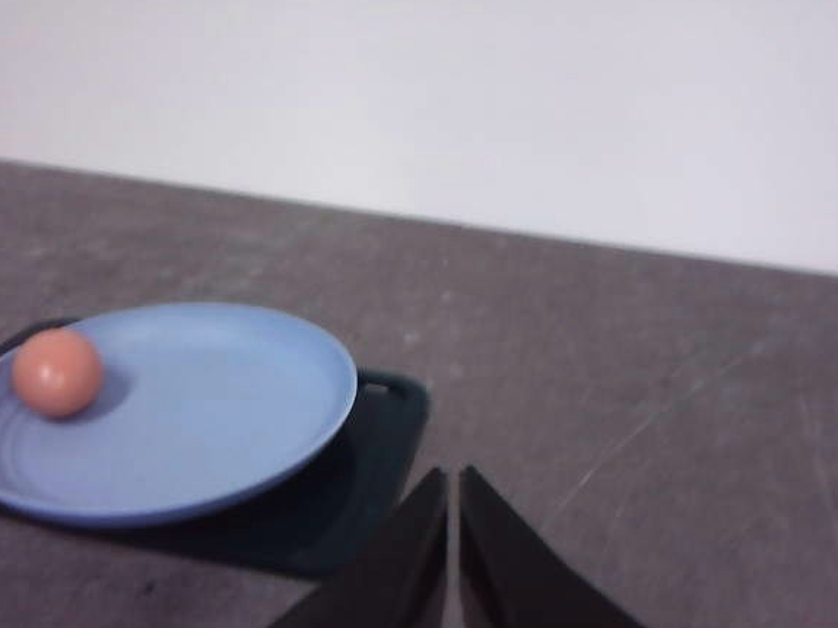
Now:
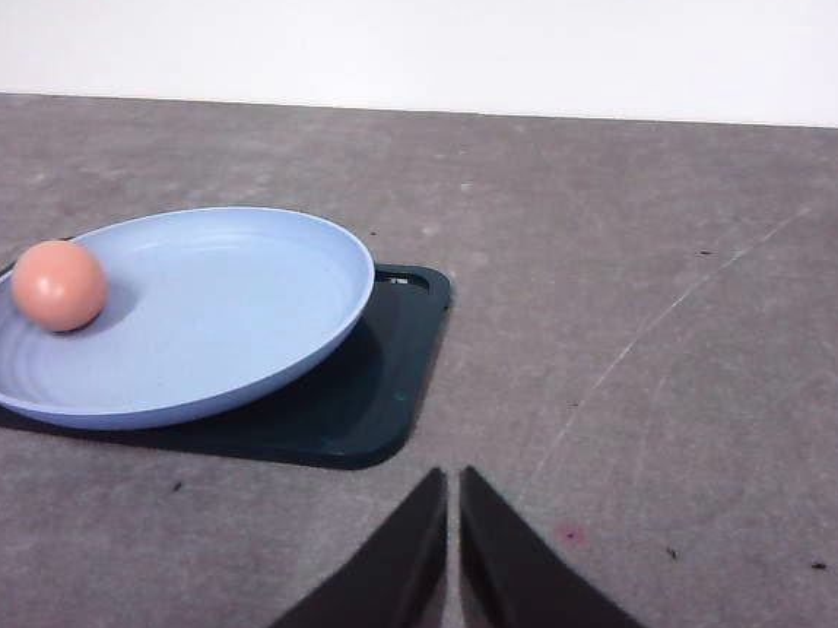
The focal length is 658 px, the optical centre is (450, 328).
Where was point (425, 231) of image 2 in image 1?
[406, 338]
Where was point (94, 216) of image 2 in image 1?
[88, 297]
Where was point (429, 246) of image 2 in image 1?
[410, 354]
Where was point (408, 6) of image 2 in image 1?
[406, 124]
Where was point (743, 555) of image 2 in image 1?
out of view
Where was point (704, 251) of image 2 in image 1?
[665, 381]
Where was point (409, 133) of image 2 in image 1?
[398, 238]
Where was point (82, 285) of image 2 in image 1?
[76, 376]
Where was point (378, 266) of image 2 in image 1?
[361, 373]
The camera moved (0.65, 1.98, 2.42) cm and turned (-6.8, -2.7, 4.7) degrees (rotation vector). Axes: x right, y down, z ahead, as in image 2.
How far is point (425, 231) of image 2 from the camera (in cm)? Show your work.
Same point in image 1: (406, 338)
Lens distortion: small
Corrected for the turn = (406, 338) rotated by (6.8, 2.7, -4.7) degrees = (435, 262)
Parallax in y = 262 - 231 = 31 px
Pixels from centre = 262 - 328 = -66 px
Depth = (focal length * move down - pixels from centre * move ahead) / parallax = (658 * 1.98 - (-66) * 2.42) / 31 = (1302.84 - (-159.72)) / 31 = 1462.56 / 31 = 47.2 cm
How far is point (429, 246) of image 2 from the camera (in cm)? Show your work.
Same point in image 1: (410, 354)
Lens distortion: small
Corrected for the turn = (410, 354) rotated by (6.8, 2.7, -4.7) degrees = (440, 278)
Parallax in y = 278 - 246 = 32 px
Pixels from centre = 278 - 328 = -50 px
Depth = (focal length * move down - pixels from centre * move ahead) / parallax = (658 * 1.98 - (-50) * 2.42) / 32 = (1302.84 - (-121)) / 32 = 1423.84 / 32 = 44.5 cm
